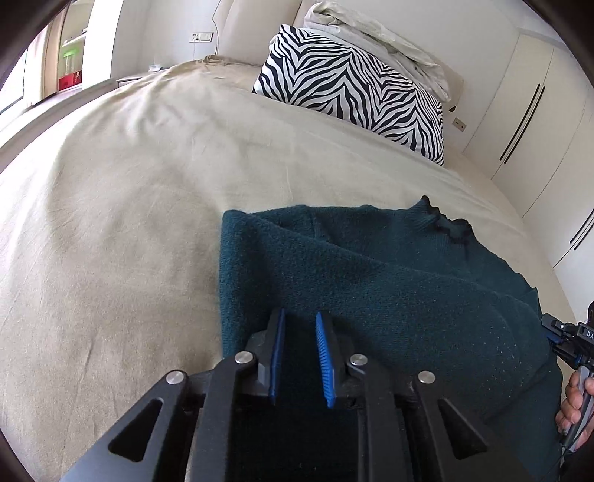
Given 4 cm, is the spot at pixel (270,446) nearer the camera than that? Write 1 for yes and 0 for no.
Answer:
0
what is distance of the bed @ (130,185) to the camera
No need to be exact.
Answer:
Close to 14 cm.
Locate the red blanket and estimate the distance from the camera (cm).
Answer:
I can't tell, because I don't see any red blanket.
